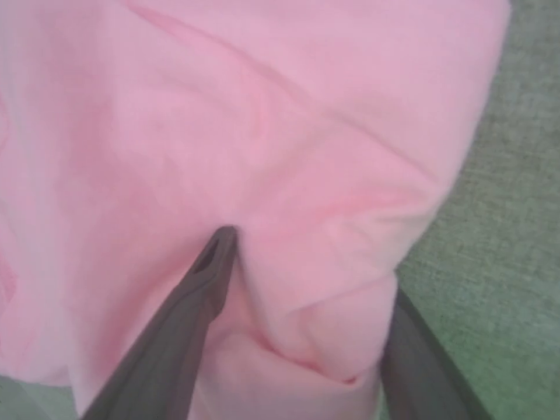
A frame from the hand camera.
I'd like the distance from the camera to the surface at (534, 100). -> approximately 2.7 in
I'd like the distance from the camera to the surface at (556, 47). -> approximately 2.5 in
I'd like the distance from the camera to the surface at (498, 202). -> approximately 2.9 in
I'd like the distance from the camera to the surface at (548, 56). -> approximately 2.5 in
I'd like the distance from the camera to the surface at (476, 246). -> approximately 3.1 in
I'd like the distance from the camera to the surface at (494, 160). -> approximately 2.9 in
